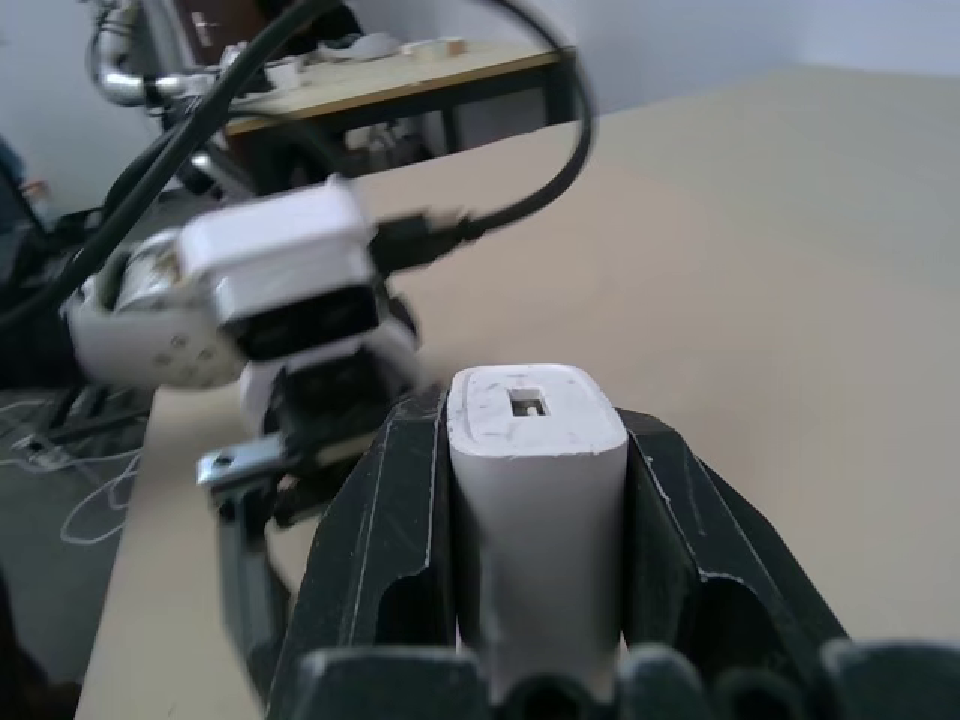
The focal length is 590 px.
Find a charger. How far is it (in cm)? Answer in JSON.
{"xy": [537, 512], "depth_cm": 6.9}
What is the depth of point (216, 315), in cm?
15.4
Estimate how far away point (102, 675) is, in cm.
19.0
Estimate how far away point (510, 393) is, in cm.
8.5
